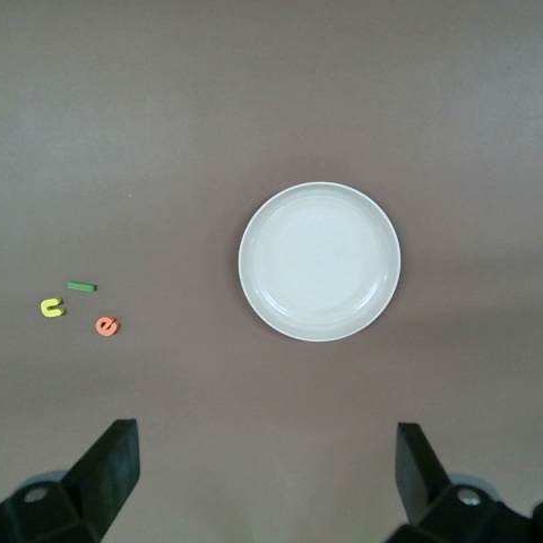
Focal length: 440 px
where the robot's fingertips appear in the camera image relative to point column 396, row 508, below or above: above
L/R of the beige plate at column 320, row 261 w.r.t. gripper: right
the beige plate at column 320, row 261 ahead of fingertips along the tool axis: 39.6 centimeters
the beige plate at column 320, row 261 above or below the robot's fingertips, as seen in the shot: above
